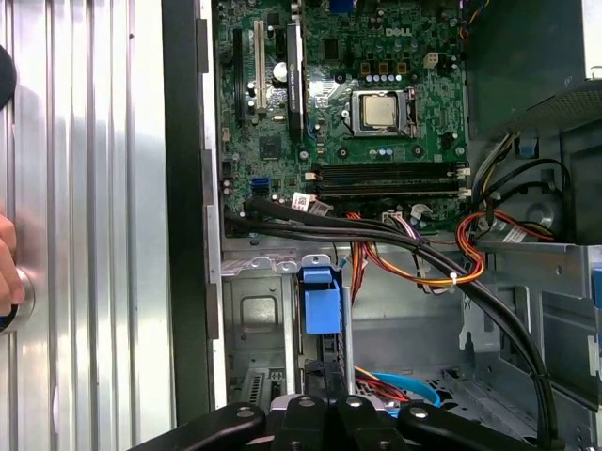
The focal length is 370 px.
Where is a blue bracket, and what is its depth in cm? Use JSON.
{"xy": [323, 298], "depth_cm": 22.4}
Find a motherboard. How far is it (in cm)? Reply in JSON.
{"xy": [341, 103], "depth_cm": 36.7}
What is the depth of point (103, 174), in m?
0.374
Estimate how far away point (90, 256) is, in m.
0.372
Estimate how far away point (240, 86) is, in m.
0.359
